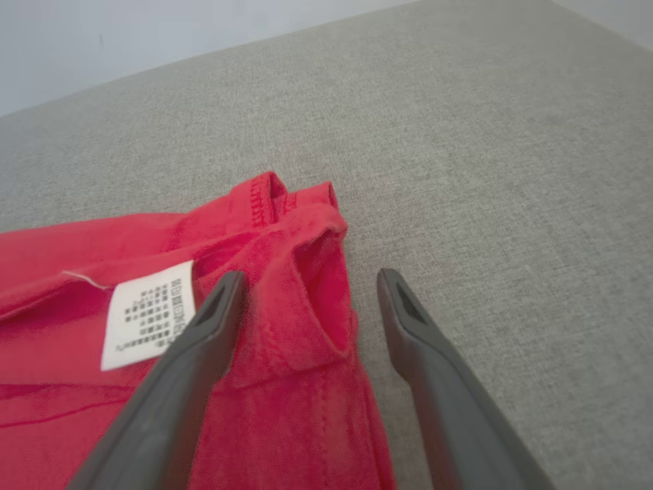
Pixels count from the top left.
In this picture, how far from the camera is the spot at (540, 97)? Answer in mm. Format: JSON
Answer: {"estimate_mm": 182}
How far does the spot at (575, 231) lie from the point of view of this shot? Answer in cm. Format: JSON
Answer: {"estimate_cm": 12.7}
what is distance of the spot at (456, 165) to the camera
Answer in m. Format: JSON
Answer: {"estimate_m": 0.155}
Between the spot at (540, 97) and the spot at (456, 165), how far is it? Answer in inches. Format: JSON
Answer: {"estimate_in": 2.9}
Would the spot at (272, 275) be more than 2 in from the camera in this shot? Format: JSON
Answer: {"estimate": true}
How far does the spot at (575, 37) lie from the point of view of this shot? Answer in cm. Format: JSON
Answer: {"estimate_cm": 22.9}
